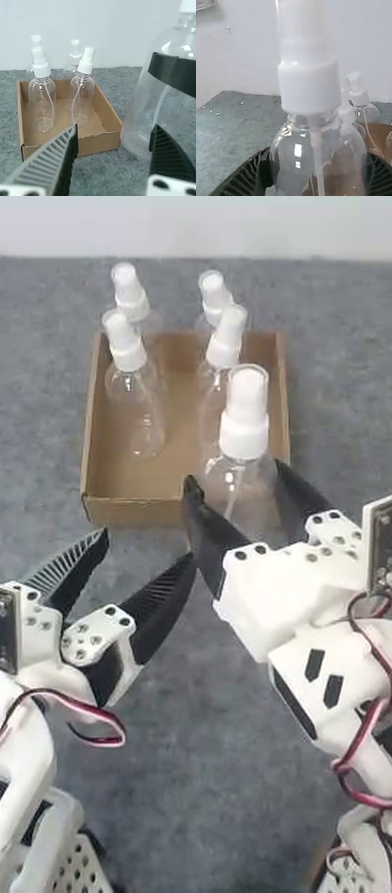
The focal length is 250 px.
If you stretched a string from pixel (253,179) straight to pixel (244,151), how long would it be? Approximately 46.9 cm.
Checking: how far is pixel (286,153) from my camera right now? 10.8 cm from the camera.
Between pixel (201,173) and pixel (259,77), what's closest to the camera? Pixel (201,173), it seems.
